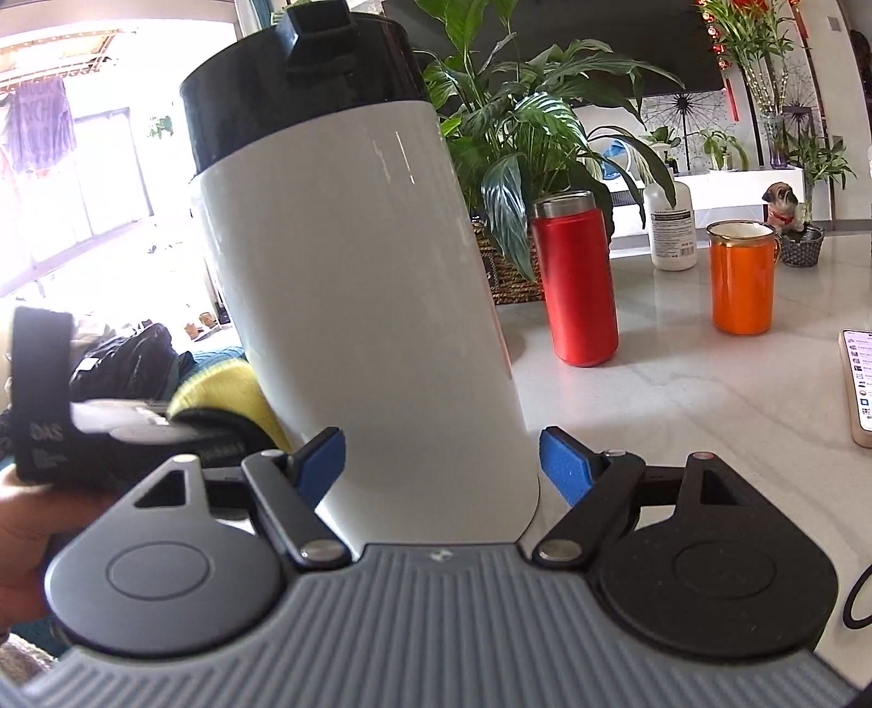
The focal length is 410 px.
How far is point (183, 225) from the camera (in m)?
3.387
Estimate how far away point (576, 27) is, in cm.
156.0
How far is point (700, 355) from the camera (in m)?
0.334
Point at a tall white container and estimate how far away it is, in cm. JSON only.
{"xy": [343, 246], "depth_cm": 12.6}
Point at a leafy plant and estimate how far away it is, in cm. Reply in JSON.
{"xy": [507, 165], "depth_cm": 35.6}
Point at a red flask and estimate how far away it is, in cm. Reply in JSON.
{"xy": [567, 225], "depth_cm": 32.4}
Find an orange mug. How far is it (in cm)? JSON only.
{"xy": [743, 254], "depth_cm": 30.0}
